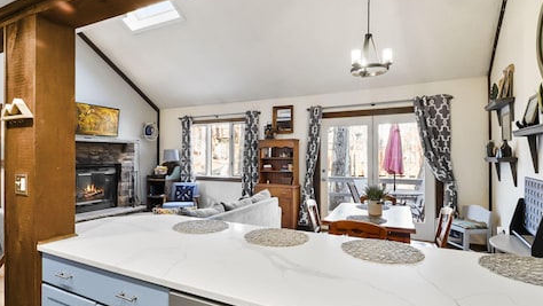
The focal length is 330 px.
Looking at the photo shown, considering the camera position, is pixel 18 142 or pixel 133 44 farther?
pixel 133 44

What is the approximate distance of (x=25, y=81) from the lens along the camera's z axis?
166 cm

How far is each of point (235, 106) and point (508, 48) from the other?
4.29 metres

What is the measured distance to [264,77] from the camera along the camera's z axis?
18.0 feet

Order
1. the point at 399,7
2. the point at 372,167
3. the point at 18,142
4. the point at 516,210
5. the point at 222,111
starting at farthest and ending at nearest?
1. the point at 222,111
2. the point at 372,167
3. the point at 399,7
4. the point at 516,210
5. the point at 18,142

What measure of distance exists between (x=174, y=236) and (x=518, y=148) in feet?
10.6

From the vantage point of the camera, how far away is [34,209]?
5.27ft

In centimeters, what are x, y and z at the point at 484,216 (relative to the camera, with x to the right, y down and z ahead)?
(265, 79, 418)

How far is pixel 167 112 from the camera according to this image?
278 inches

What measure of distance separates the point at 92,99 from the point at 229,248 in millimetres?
5311

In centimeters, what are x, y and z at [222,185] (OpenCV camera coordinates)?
(-98, 64, 651)

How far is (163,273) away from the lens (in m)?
1.17

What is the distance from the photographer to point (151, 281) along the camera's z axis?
116 centimetres

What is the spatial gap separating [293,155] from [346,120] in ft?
3.46

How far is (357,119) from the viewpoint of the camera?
5388 mm

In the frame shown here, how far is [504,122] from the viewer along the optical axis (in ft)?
12.0

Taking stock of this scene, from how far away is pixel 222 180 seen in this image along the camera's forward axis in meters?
6.50

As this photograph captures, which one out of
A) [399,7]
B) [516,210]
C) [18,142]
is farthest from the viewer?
[399,7]

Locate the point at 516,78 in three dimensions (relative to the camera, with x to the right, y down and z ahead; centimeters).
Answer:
(231, -70, 318)

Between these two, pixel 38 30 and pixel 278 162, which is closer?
pixel 38 30

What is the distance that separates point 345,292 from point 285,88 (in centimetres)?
492

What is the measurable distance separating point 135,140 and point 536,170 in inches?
237

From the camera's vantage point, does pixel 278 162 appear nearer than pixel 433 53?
No
